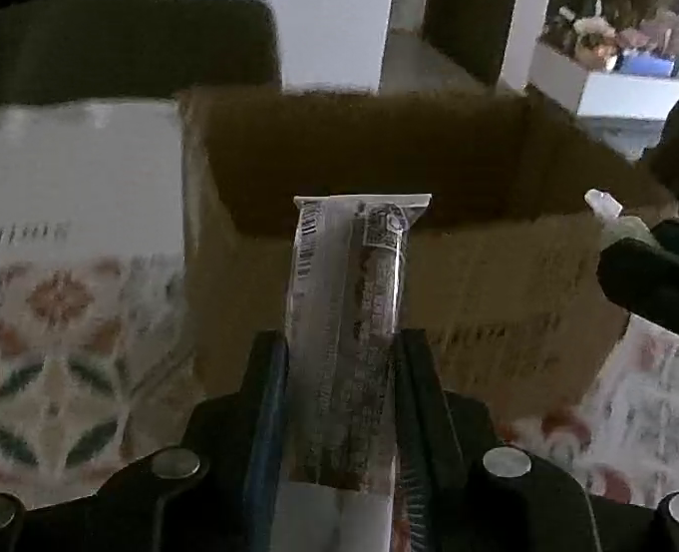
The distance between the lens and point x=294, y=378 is 12.2 centimetres.
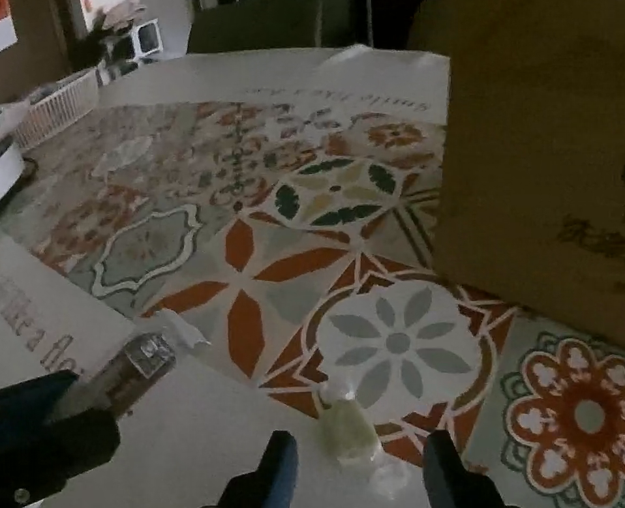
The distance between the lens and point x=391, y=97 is 41.3 centimetres.
